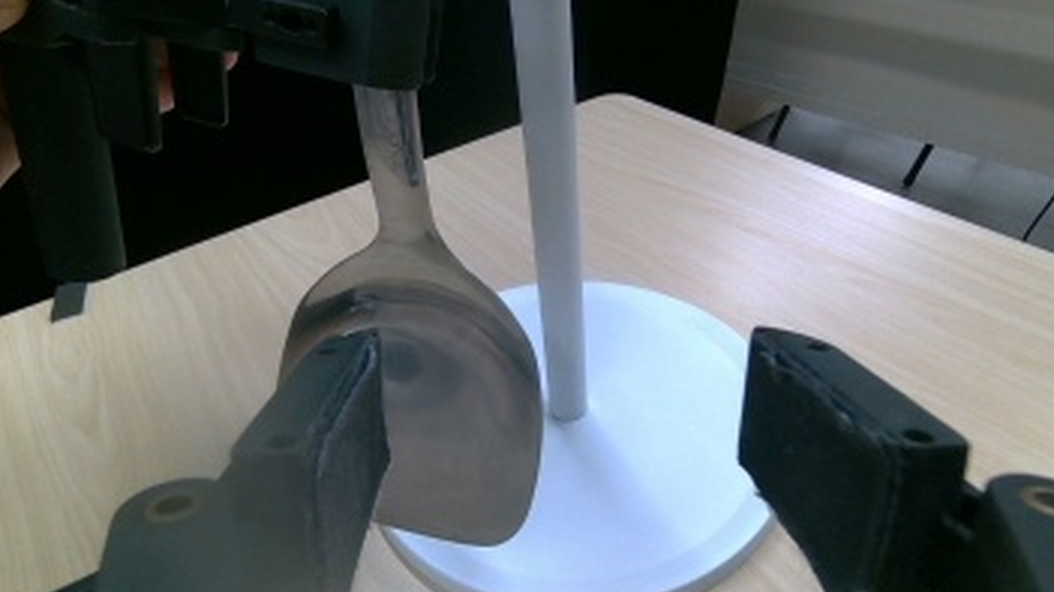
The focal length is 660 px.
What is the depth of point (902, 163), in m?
1.64
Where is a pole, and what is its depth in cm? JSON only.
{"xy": [548, 202], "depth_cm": 24.2}
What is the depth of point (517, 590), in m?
0.25
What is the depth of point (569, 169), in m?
0.23
